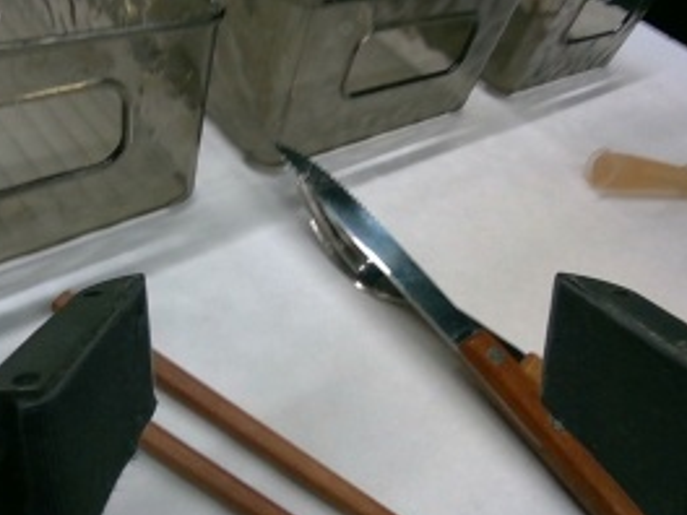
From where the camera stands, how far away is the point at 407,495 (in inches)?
6.53

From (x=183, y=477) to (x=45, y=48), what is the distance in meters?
0.116

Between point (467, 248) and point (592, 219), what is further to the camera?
point (592, 219)

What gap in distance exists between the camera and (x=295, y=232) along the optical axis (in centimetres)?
22.7

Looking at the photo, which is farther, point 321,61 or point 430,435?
point 321,61

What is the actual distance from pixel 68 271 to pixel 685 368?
173mm

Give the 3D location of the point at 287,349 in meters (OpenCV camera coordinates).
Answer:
(-0.019, 0.031, 0.188)

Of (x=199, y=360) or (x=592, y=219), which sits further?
(x=592, y=219)

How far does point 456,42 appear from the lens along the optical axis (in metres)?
0.282

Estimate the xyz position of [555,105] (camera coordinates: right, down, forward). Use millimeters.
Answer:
(135, -97, 372)

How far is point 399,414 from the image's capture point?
184 millimetres

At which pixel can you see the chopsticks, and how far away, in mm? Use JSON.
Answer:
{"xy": [274, 453], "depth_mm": 158}

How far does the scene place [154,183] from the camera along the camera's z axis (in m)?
0.198

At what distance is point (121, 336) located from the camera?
0.078 meters

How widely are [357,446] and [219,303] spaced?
6.6 cm

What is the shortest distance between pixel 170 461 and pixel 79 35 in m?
0.115

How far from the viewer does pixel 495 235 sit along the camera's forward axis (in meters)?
0.262

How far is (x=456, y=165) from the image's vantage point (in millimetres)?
292
